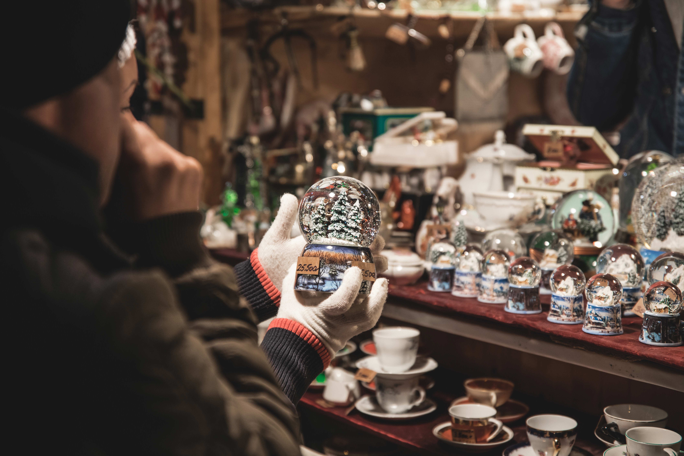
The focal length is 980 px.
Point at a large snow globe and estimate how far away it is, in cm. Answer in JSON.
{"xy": [337, 233], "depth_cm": 129.1}
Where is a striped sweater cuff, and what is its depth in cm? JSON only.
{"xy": [294, 356], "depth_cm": 116.7}
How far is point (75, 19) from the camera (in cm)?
84.0
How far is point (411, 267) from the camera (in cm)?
169.7
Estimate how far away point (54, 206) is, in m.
0.826
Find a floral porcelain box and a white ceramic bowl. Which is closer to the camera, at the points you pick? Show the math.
Floral porcelain box: at (567, 162), depth ≈ 182.8 cm
White ceramic bowl: at (635, 416), depth ≈ 147.7 cm
Comparison: 147.7 < 182.8
Closer: white ceramic bowl
